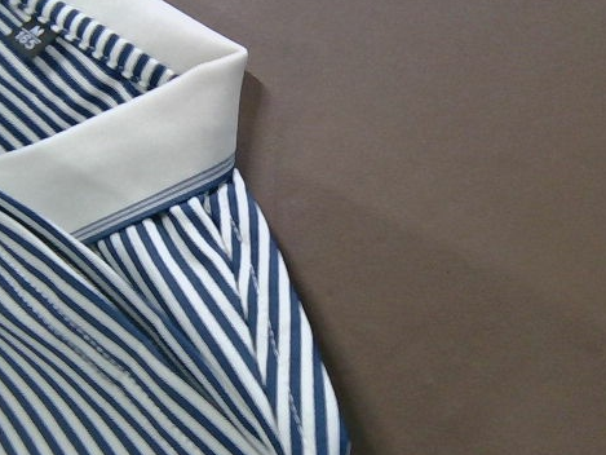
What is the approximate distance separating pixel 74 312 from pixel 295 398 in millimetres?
77

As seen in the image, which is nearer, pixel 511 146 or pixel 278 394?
pixel 278 394

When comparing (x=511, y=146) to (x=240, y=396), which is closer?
(x=240, y=396)

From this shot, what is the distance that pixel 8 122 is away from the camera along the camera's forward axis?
0.216 m

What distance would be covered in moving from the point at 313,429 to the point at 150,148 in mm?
104

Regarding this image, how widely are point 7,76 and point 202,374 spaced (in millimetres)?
133

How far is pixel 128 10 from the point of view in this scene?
0.209 metres

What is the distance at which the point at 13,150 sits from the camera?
214 mm

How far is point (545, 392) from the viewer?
0.649ft

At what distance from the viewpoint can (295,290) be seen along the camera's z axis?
0.677 ft

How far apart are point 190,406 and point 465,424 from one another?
89 mm

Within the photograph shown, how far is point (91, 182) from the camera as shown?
20.2cm

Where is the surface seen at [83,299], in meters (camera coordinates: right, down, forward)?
(-0.072, 0.023, 0.191)

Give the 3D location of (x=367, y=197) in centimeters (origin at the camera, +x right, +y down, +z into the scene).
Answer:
(2.2, -1.0, 20.5)

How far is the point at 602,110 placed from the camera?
7.85 inches

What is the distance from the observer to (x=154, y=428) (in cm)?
18.8

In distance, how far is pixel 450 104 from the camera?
20.4cm

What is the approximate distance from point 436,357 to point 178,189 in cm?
10.3

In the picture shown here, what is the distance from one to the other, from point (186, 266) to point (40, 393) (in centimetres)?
6.5

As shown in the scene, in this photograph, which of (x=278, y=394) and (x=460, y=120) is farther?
(x=460, y=120)

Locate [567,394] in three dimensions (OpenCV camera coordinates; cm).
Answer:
(8.4, 5.3, 19.7)
